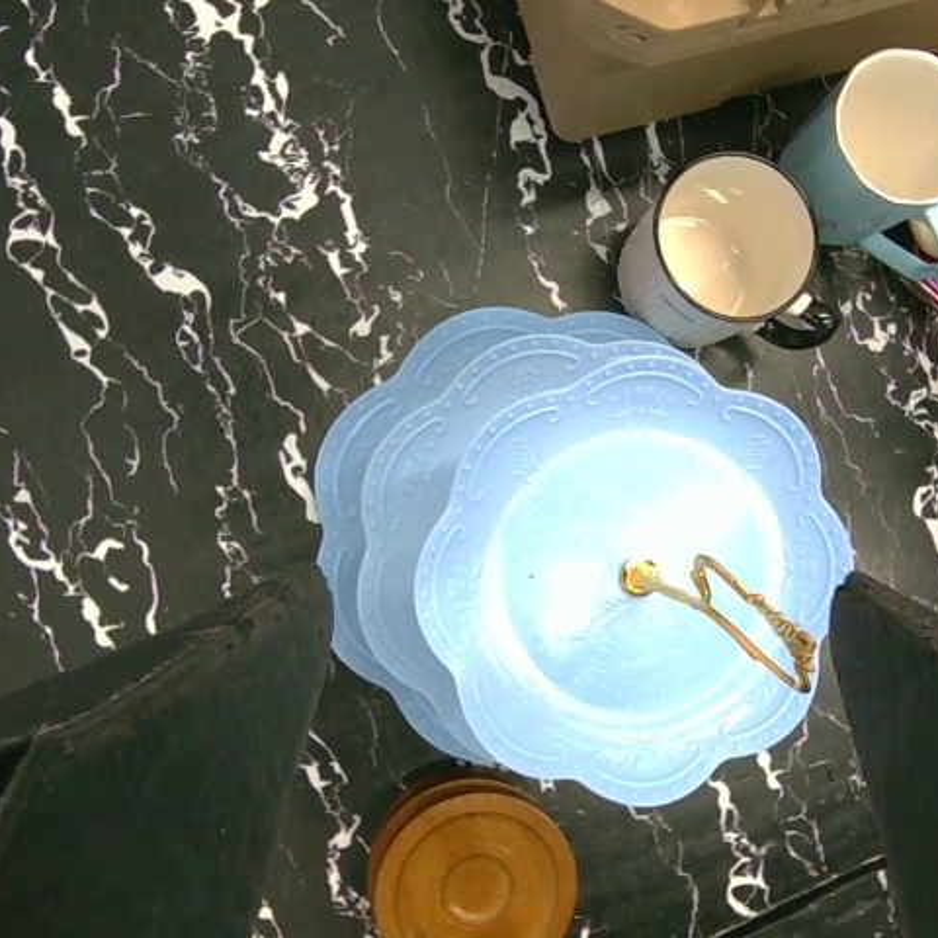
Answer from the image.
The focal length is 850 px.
Would the right arm have the shorter reach to the light-blue mug at pixel <878, 157>, if arms stood at the photo's left and right edges?

Yes.

To give the white mug at pixel <718, 262> more sideways clearance from the light-blue mug at pixel <878, 157>, which way should the white mug at pixel <718, 262> be slid in the image, left or right?

Left.

To make more packing room between the gripper and the white mug at pixel <718, 262>, which direction should the white mug at pixel <718, 262> be pushed, as seen from the camera, right or left?

Right.

